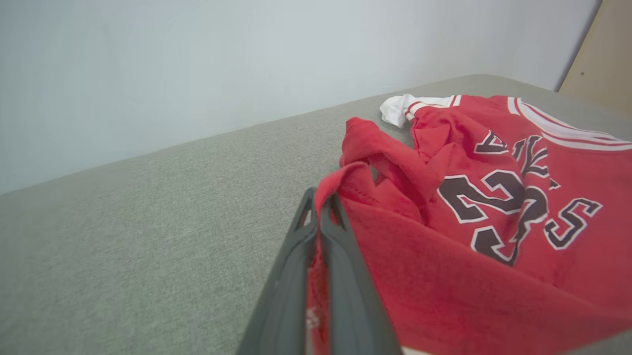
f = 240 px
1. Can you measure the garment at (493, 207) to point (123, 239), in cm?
30.2
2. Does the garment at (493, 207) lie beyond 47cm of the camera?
No
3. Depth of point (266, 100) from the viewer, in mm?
520
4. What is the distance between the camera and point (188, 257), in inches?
6.8
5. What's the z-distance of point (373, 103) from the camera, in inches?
15.7
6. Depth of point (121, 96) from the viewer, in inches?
15.9
